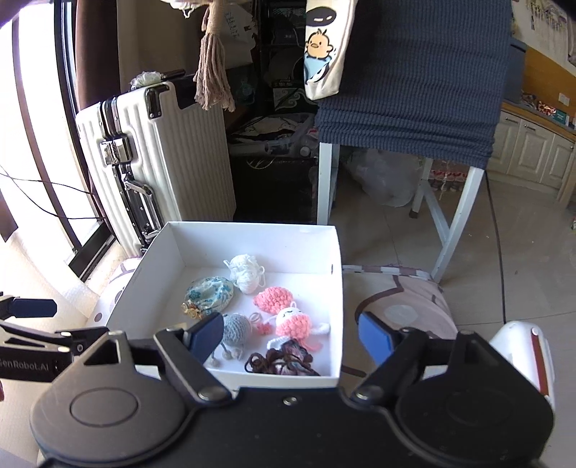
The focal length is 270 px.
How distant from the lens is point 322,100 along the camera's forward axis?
0.432 metres

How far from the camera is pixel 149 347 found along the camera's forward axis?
0.077m

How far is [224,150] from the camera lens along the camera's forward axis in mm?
713

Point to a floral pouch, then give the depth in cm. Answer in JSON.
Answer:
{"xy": [209, 295], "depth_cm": 44.8}

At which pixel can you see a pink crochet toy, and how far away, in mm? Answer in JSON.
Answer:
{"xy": [274, 298], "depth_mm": 416}

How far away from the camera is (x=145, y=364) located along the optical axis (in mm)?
78

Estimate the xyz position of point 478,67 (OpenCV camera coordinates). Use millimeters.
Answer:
(328, -321, 304)

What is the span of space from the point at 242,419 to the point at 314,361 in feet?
1.156

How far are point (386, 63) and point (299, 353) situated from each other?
18.87 inches

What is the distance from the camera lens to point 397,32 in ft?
1.004

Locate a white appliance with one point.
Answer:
(522,349)

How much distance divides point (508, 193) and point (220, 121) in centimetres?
151.6

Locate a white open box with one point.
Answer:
(335, 259)

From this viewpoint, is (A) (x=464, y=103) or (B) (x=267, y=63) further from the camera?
(B) (x=267, y=63)

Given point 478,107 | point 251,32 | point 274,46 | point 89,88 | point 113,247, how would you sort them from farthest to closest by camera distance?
point 274,46 → point 251,32 → point 113,247 → point 89,88 → point 478,107

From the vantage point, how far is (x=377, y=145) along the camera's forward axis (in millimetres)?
465

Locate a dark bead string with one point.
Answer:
(281,360)

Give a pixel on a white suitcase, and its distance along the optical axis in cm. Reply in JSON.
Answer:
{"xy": [158, 158], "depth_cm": 42.0}

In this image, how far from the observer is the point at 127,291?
1.110 ft

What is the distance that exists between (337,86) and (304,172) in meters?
0.422

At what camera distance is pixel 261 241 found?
1.532ft

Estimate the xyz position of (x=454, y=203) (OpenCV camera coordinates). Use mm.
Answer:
(738, -211, 1054)

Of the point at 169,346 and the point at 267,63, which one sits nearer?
the point at 169,346
